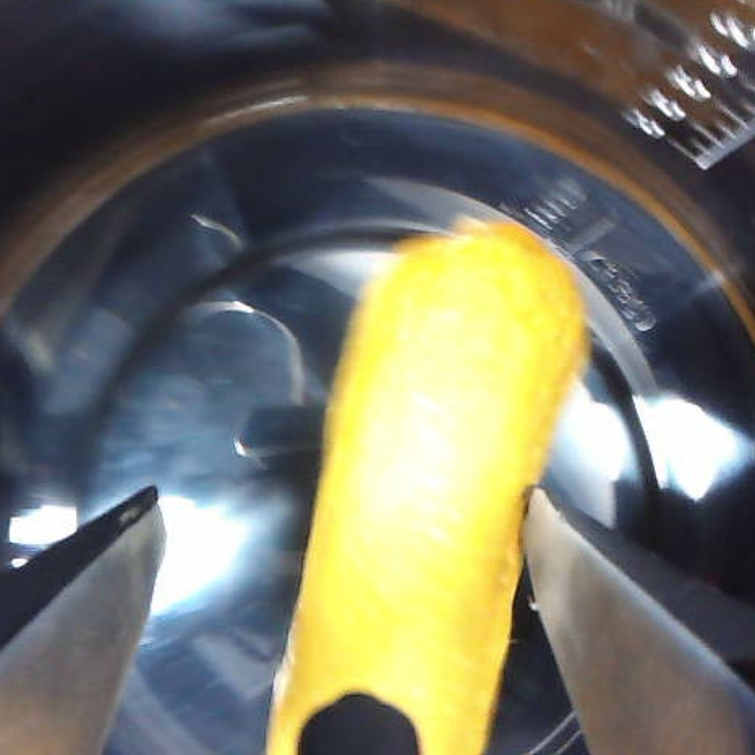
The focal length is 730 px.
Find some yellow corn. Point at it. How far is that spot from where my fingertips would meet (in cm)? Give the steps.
Where the fingertips would meet: at (346, 504), depth ≈ 13.4 cm
Yellow corn: at (441, 514), depth ≈ 11.9 cm
Forward = object depth − fingertip depth = 11.9 − 13.4 = -1.5 cm
Right of the fingertips ≈ 1.6 cm
Down from the fingertips ≈ -0.1 cm
Straight-line distance = √(forward² + right² + down²) = √((-1.5)² + 1.6² + (-0.1)²) = 2.2 cm
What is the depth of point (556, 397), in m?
0.126
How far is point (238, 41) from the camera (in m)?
0.132
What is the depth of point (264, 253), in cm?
17.2
